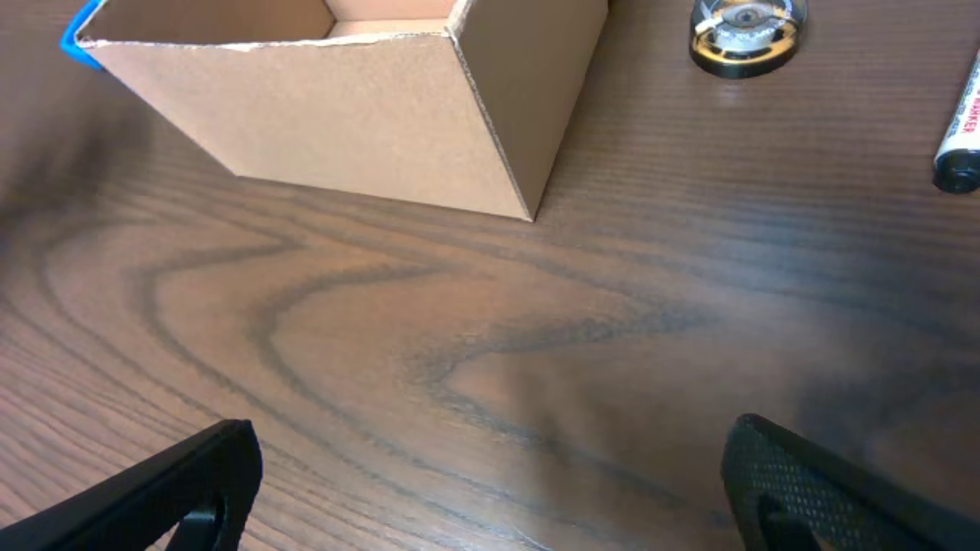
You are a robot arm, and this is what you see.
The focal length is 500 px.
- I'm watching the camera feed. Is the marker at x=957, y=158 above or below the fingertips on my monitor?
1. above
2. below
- 1
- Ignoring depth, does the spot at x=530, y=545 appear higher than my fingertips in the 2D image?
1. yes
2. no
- 2
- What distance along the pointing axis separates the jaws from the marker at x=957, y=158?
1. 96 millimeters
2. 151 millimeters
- 1
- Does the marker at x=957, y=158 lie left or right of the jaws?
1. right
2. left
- 1
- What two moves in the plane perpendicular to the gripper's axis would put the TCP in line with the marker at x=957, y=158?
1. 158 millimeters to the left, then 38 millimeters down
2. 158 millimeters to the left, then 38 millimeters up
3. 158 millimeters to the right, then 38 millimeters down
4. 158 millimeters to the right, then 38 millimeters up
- 4
